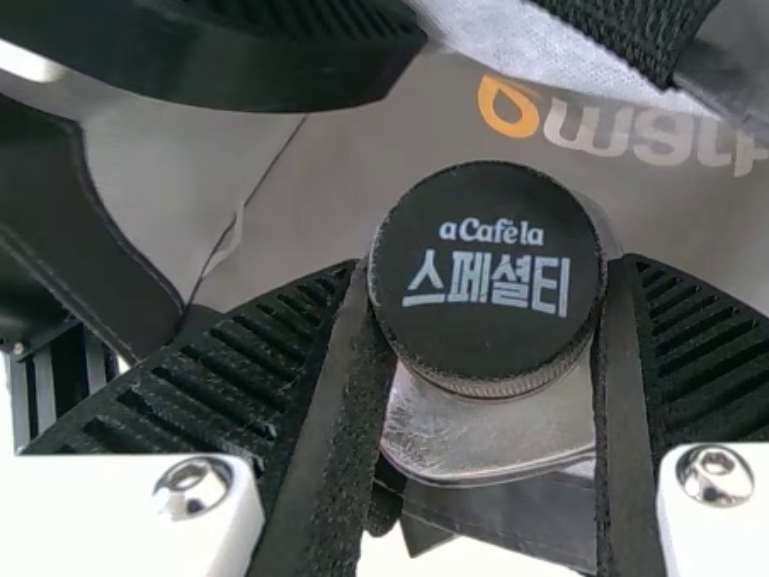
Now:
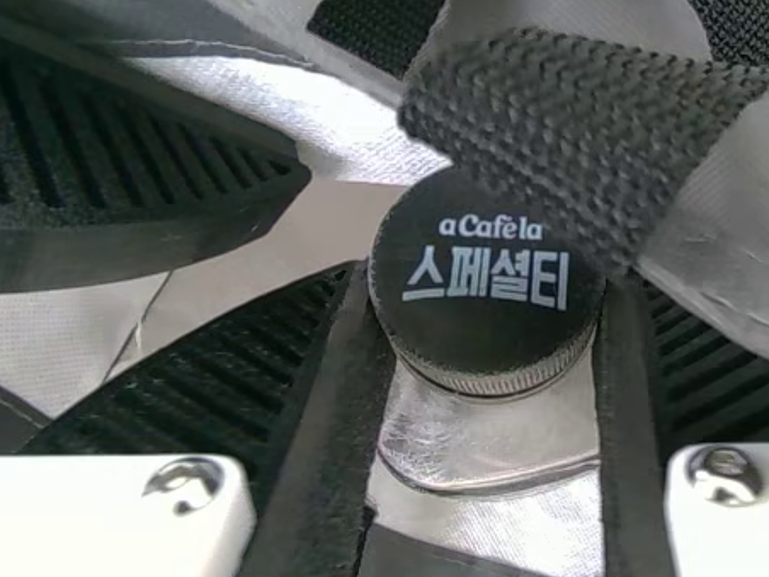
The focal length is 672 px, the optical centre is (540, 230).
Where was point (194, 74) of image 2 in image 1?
out of view
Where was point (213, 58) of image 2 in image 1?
out of view
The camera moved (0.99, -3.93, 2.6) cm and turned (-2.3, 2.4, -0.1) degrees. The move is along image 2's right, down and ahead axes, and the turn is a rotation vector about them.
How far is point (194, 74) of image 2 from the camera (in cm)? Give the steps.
In image 1: out of view, so can't triangulate
Estimated depth ≈ 10.8 cm
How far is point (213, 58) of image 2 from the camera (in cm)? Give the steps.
In image 1: out of view, so can't triangulate
Estimated depth ≈ 10.5 cm
